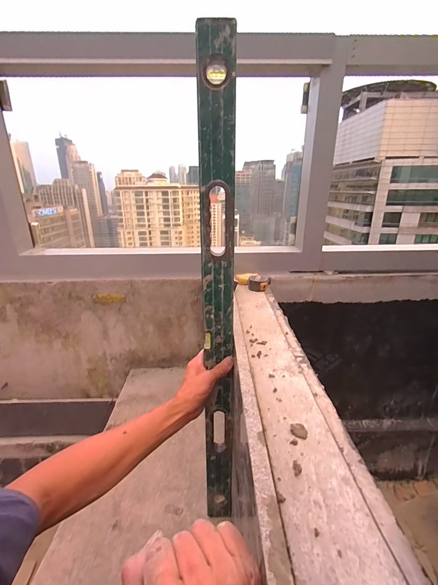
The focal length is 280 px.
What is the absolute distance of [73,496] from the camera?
0.371 meters

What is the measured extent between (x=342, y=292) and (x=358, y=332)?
10.62 inches

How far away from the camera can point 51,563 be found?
0.649 m

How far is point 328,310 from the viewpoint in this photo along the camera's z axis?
4.338ft

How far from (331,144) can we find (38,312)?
4.557 feet

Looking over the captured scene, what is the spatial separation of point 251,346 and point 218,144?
1.417 feet

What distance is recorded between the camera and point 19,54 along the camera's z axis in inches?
45.17

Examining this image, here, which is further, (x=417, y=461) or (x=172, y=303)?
(x=417, y=461)

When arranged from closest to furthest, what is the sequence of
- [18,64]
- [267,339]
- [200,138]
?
[200,138] → [267,339] → [18,64]

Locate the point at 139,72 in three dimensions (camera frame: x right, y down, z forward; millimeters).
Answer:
(-412, -1143, 1467)

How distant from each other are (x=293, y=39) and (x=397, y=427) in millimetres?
1800

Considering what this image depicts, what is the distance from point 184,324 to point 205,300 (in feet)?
2.556

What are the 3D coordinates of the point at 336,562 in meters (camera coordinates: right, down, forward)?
(0.116, 0.267, 0.279)

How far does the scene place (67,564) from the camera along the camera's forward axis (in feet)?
2.125

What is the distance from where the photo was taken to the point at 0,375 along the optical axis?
1.393 metres

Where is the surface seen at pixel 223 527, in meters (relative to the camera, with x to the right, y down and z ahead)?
(0.004, 0.208, 0.250)

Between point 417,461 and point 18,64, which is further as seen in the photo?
point 417,461

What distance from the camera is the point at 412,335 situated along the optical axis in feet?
4.492

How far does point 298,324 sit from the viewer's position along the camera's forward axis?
1330 millimetres

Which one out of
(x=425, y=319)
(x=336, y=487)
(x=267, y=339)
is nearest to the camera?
(x=336, y=487)

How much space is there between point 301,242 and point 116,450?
1.026 meters

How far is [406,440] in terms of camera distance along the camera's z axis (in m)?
1.506

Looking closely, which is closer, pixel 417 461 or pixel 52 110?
pixel 52 110
